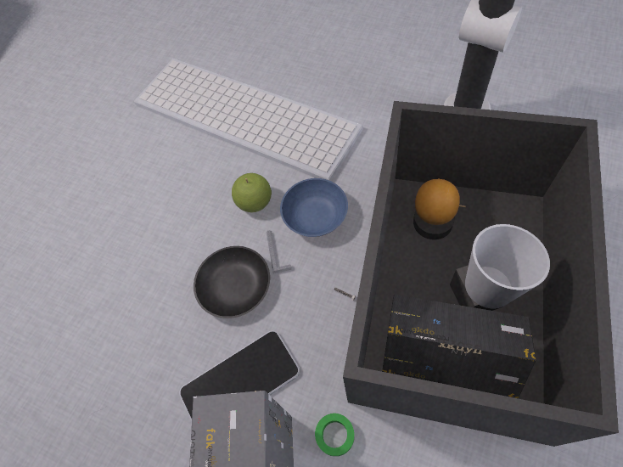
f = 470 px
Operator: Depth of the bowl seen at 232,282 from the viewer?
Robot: About 72.8 cm
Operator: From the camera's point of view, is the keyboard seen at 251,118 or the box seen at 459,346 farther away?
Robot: The keyboard
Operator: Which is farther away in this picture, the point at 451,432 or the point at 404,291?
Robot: The point at 404,291
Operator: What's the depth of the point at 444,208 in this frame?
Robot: About 66.9 cm
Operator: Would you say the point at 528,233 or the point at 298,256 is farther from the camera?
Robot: The point at 298,256
